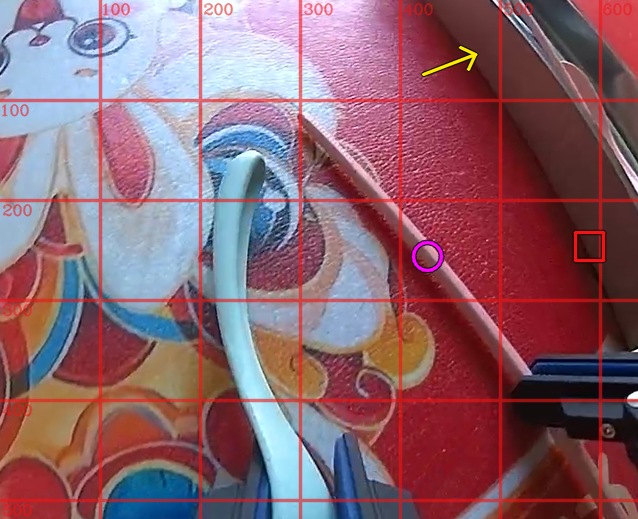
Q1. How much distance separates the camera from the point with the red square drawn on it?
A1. The depth is 19.8 cm.

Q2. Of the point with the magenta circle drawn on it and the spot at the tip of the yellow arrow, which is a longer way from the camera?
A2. Farther: the spot at the tip of the yellow arrow

